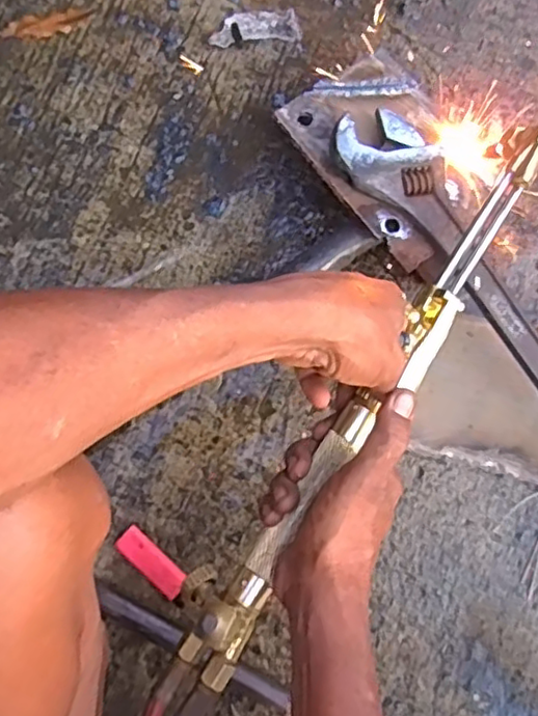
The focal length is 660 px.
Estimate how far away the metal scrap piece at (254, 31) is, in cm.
69.1
